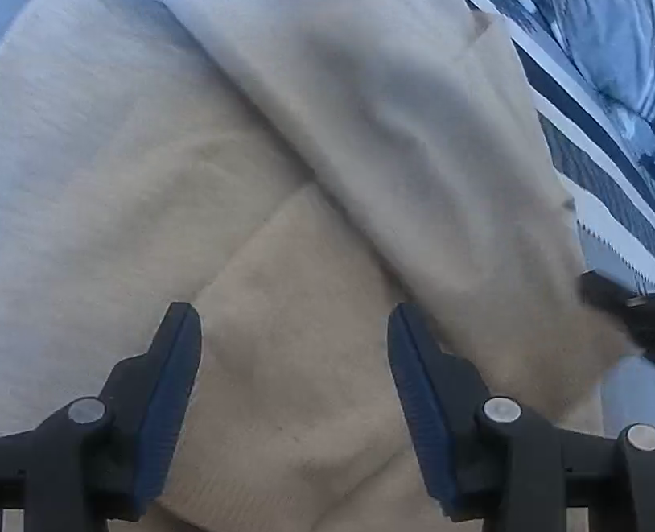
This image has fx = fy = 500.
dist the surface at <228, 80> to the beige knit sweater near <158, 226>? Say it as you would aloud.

Nine centimetres.

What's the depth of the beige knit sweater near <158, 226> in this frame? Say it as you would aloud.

Eighteen centimetres.

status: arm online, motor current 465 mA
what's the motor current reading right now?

the motor current is 465 mA.

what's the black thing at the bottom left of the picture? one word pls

gripper

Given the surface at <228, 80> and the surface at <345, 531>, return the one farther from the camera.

The surface at <228, 80>.

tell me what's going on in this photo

black gripper fingers are held over a piece of beige fabric with a fold in it, with blue and white striped cloth off to the upper right.

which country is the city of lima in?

peru

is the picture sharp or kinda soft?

it's a bit soft and blurry, with little fine detail.

